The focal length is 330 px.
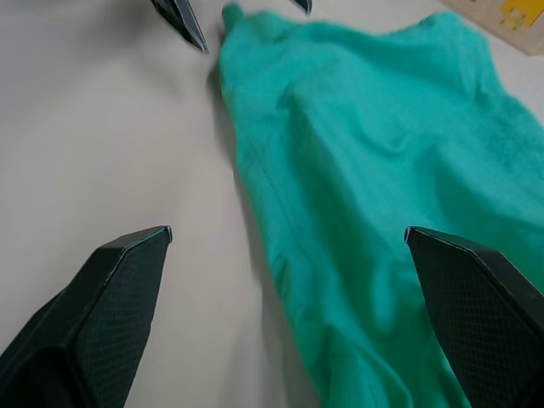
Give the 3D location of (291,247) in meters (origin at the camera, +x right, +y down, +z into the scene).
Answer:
(0.008, 0.022, 0.158)

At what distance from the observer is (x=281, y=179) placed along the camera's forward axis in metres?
0.181

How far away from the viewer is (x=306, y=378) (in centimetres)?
12.8

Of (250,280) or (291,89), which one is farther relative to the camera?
(291,89)

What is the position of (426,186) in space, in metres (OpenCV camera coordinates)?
(0.096, -0.009, 0.208)

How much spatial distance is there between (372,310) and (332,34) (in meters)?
0.218

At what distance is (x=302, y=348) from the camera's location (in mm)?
129

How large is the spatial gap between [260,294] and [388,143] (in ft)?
0.439

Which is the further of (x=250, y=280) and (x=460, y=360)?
(x=250, y=280)

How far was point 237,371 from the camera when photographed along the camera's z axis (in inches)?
4.83

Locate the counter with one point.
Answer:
(101, 137)

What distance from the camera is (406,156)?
21.9 centimetres

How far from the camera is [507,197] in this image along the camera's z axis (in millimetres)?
204

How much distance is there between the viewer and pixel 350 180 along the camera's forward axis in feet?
0.575

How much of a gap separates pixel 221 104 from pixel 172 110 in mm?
30

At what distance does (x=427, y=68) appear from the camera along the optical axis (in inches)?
10.84

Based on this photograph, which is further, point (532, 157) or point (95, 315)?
point (532, 157)

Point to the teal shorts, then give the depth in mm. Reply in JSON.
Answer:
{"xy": [382, 178], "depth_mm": 196}

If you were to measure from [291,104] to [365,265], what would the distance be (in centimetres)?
11.0
